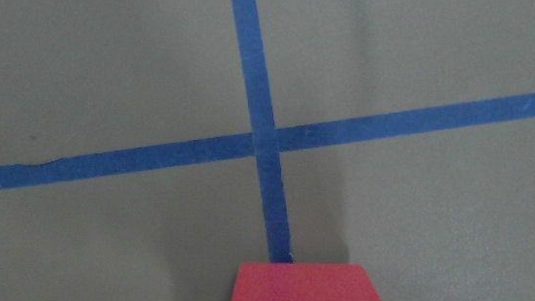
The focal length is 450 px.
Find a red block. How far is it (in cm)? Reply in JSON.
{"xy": [311, 295], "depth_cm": 15.6}
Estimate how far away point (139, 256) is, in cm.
19.3
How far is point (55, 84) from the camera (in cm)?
19.1
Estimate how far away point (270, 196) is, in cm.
19.2
